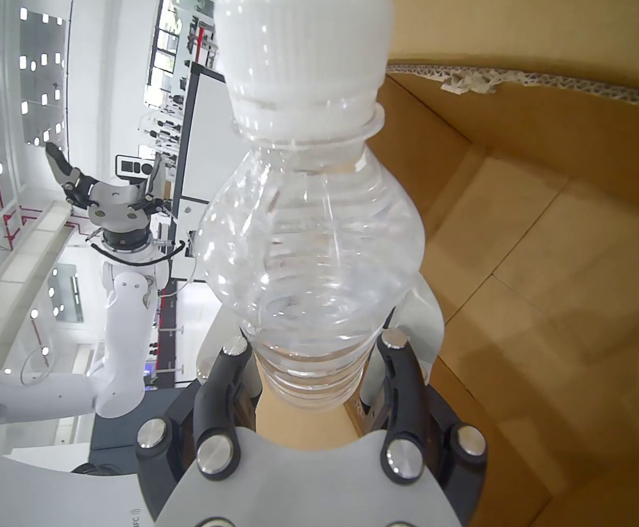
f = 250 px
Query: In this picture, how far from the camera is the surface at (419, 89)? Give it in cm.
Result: 21.0cm.
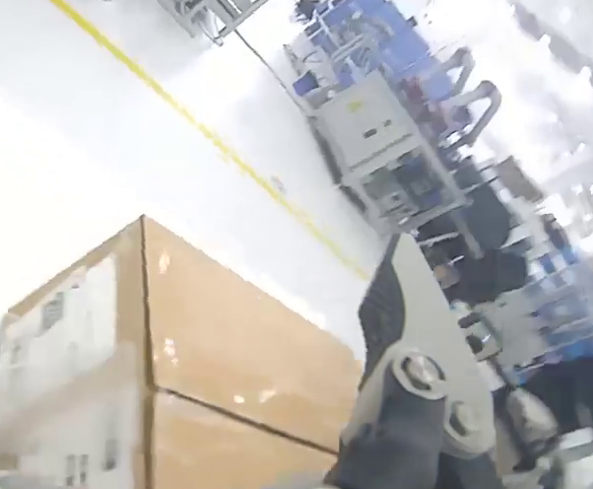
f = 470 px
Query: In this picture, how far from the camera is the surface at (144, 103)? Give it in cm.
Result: 217.8cm.
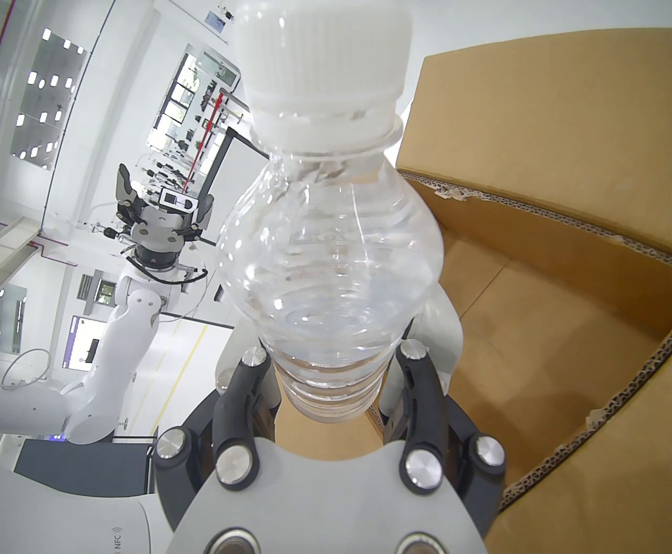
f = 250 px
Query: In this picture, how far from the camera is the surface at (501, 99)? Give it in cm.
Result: 20.2cm.
